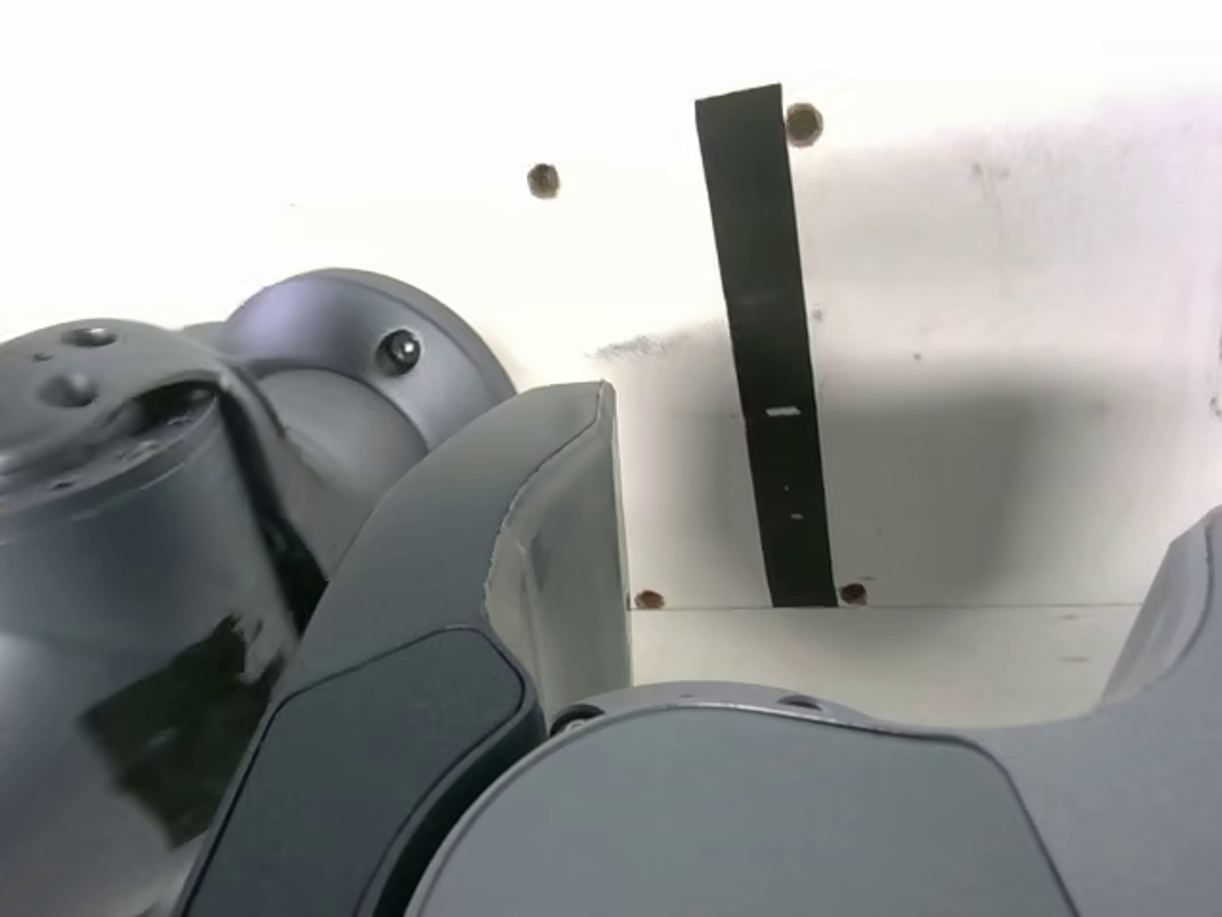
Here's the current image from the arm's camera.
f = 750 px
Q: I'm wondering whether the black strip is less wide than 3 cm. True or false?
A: true
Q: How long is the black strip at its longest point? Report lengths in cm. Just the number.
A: 14.8
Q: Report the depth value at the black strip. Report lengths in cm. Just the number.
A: 17.3
